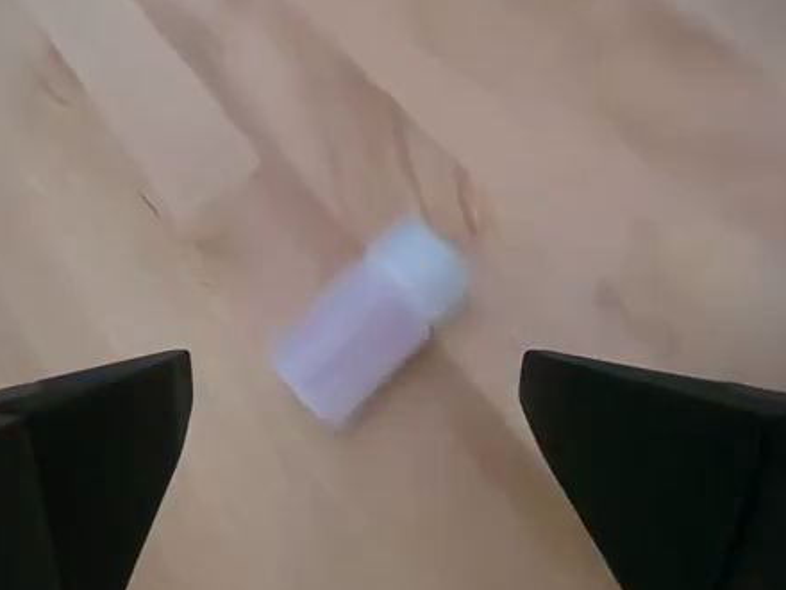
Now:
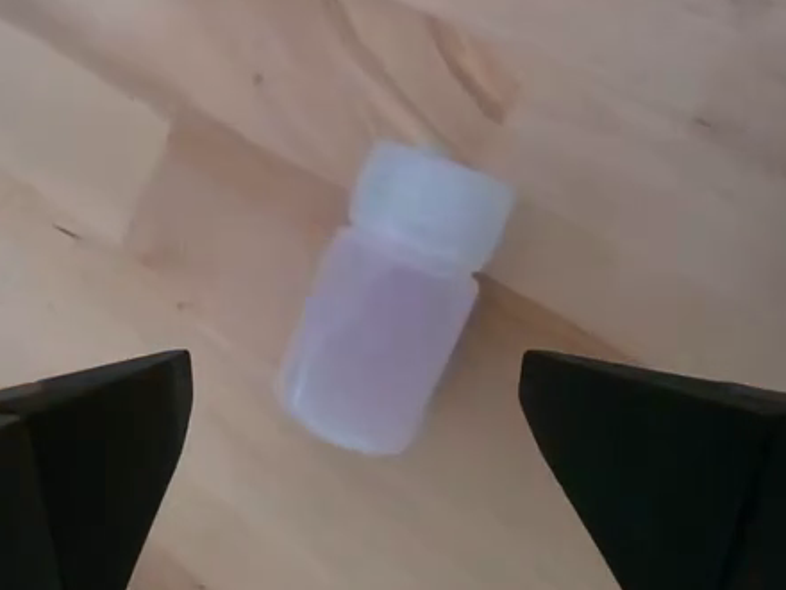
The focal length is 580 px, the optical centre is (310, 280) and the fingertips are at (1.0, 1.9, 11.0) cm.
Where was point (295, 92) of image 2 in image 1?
[355, 173]
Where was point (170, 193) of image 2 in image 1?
[238, 206]
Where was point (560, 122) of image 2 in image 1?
[513, 251]
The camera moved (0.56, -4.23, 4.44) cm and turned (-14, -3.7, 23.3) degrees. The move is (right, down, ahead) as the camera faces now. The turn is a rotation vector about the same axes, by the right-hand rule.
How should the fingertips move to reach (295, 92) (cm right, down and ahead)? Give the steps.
In image 1: (355, 173)
Lens distortion: small
Without the rotation = (355, 173) rotated by (14, 3.7, -23.3) degrees = (317, 1)
Shift in y = 1 - 92 = -91 px
Pixels from centre = 1 - 280 = -279 px
Depth = (focal length * move down - pixels from centre * move ahead) / shift = (580 * (-4.23) - (-279) * 4.44) / (-91) = (-2453.4 - (-1238.76)) / (-91) = -1214.64 / (-91) = 13.3 cm
Right of the camera = (x - centre x) * depth / focal length = (295 - 310) * 13.3 / 580 = -0.3 cm
Down from the camera = (y - centre y) * depth / focal length = (92 - 280) * 13.3 / 580 = -4.3 cm
From the fingertips = (right, down, depth) - fingertips = (-0.3, -4.3, 13.3) - (1.0, 1.9, 11.0) = (-1.3, -6.2, 2.3) cm
Is that point where the fingertips would close? no
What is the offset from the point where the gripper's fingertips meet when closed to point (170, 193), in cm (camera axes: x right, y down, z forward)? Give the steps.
In image 1: (238, 206)
Lens distortion: small
Without the rotation = (238, 206) rotated by (14, 3.7, -23.3) degrees = (218, 89)
Shift in y = 89 - 193 = -104 px
Pixels from centre = 89 - 280 = -191 px
Depth = (focal length * move down - pixels from centre * move ahead) / shift = (580 * (-4.23) - (-191) * 4.44) / (-104) = (-2453.4 - (-848.04)) / (-104) = -1605.36 / (-104) = 15.4 cm
Right of the camera = (x - centre x) * depth / focal length = (170 - 310) * 15.4 / 580 = -3.7 cm
Down from the camera = (y - centre y) * depth / focal length = (193 - 280) * 15.4 / 580 = -2.3 cm
From the fingertips = (right, down, depth) - fingertips = (-3.7, -2.3, 15.4) - (1.0, 1.9, 11.0) = (-4.7, -4.2, 4.4) cm
Is that point where the fingertips would close? no
